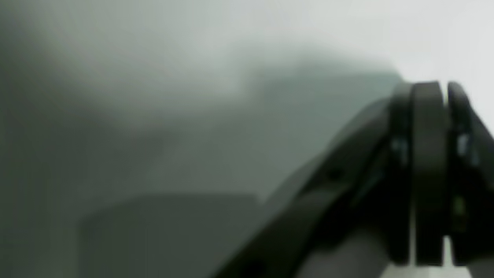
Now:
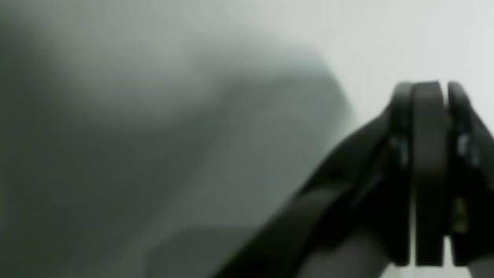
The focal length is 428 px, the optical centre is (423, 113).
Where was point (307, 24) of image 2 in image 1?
[193, 58]
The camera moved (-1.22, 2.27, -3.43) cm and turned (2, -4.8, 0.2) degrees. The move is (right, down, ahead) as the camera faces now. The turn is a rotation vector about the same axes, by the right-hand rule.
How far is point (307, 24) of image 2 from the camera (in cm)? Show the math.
In image 1: (193, 58)
Lens distortion: small
Corrected for the turn = (193, 58) rotated by (-2, 4.8, -0.2) degrees = (238, 76)
Disparity in x = 238 - 307 = -69 px
Pixels from centre = 238 - 423 = -185 px
Depth = (focal length * move right - pixels from centre * move ahead) / disparity = (428 * (-1.22) - (-185) * (-3.43)) / (-69) = (-522.16 - 634.55) / (-69) = -1156.71 / (-69) = 16.8 cm
